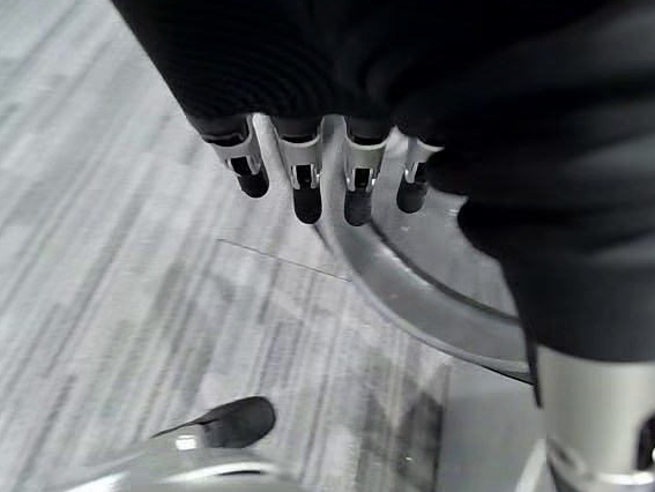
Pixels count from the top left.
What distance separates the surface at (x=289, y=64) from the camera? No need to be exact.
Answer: 8 centimeters
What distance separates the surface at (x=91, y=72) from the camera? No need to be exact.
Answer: 71 centimeters
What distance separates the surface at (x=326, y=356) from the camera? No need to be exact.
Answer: 59 centimeters
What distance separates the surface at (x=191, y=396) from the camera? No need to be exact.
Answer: 52 centimeters
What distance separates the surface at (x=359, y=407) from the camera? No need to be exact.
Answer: 57 centimeters
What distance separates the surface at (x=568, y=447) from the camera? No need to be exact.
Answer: 8 centimeters
